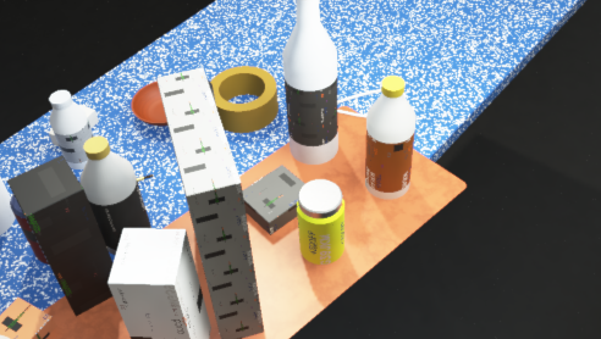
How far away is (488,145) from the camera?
2.379m

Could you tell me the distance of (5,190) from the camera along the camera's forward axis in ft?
3.364

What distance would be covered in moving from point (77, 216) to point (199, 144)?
19.5 centimetres

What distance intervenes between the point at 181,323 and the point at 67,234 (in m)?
0.180

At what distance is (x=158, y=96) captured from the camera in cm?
121.2

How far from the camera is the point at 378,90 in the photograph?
1202 mm

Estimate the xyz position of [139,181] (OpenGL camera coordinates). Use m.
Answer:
(-0.244, -0.018, -1.084)

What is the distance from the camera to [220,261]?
778 millimetres

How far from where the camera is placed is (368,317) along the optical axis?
196.1 cm

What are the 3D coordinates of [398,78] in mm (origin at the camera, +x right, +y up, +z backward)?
(128, 118, -930)

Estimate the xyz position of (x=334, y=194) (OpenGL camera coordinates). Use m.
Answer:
(0.042, -0.032, -0.906)

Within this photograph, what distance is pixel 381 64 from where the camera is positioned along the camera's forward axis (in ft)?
4.122

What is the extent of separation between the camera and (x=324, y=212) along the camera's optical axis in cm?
88.9

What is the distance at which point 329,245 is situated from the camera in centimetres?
93.6

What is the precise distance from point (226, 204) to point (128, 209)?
0.267 meters
